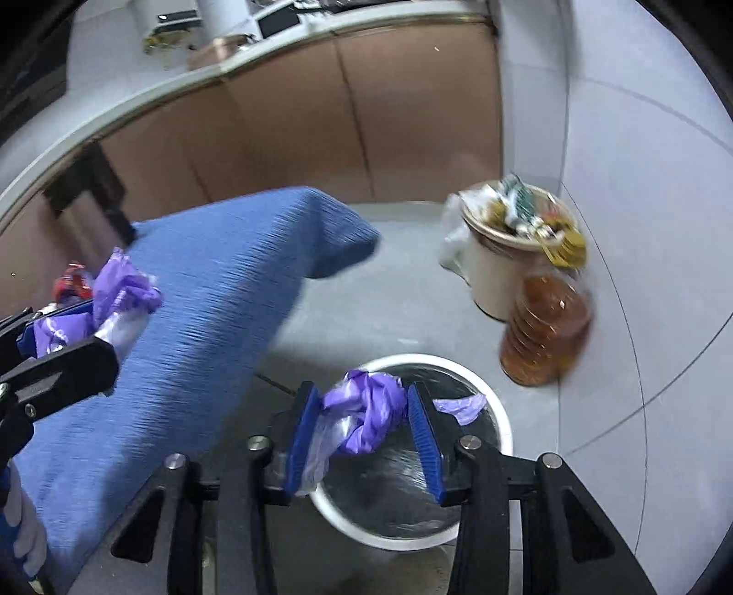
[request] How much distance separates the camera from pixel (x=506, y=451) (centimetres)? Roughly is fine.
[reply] 26 centimetres.
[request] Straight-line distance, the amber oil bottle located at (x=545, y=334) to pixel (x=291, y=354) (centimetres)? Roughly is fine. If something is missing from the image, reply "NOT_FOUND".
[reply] 61 centimetres.
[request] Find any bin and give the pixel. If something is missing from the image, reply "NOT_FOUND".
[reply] (x=500, y=412)
